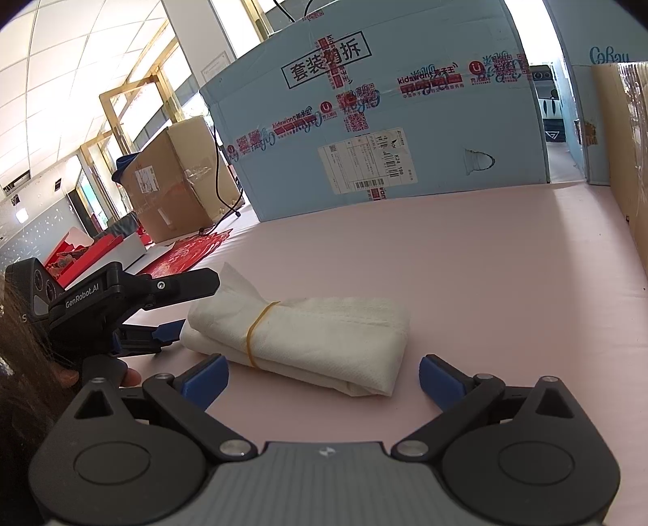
### Tell me if the table seen at (466, 258) is farther away than the big light-blue carton seen at (376, 120). True or false?
False

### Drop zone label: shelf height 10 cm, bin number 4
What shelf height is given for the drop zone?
10 cm

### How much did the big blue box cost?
Can't tell from the photo.

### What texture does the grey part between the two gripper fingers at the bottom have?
It has fine parallel ridges running along it.

### please estimate depth for the folded white shopping bag seen at (315, 336)
A rough figure will do.
154 mm

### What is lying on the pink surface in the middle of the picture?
It is a folded bundle of off-white cloth.

